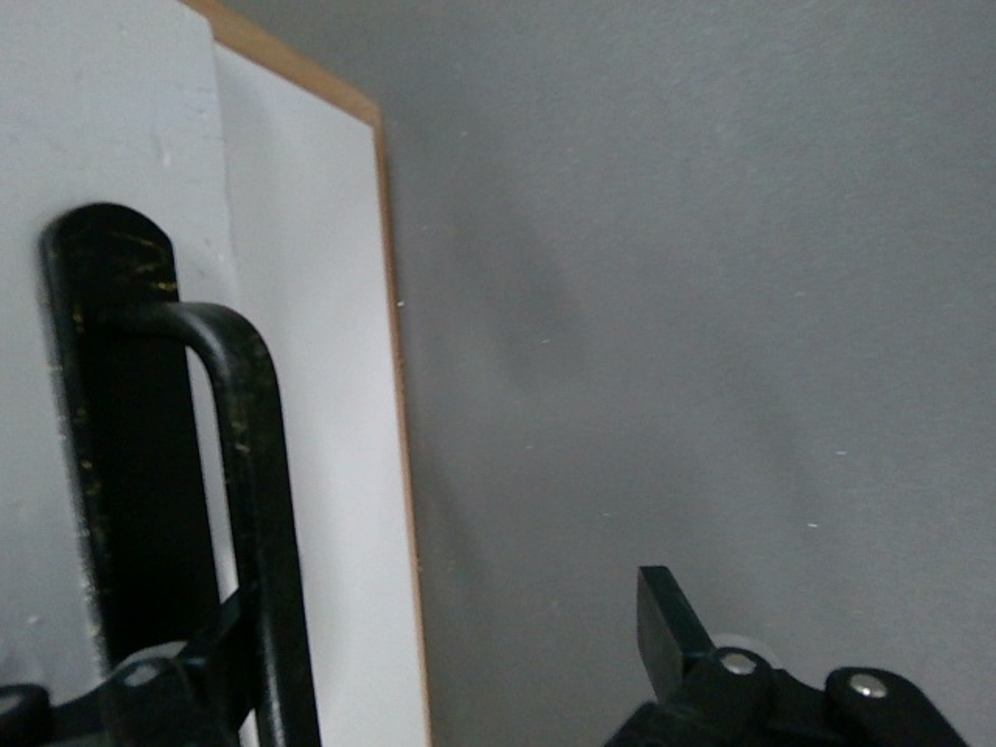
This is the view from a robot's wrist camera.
The handle near [251, 467]: does the gripper go up or down in its camera picture to point straight at it? Reply in plain English.
=> In image space, the end effector points at the handle near [251, 467] after moving up.
What's the left-right separation from the fingertips to the handle near [251, 467]? Reply in plain English.
=> In the left-right direction, the handle near [251, 467] is displaced from the claw by 4 cm left.
Please report the distance between the lens and the handle near [251, 467]. Reply in plain English.
=> In this image, the depth of the handle near [251, 467] is roughly 12 cm.
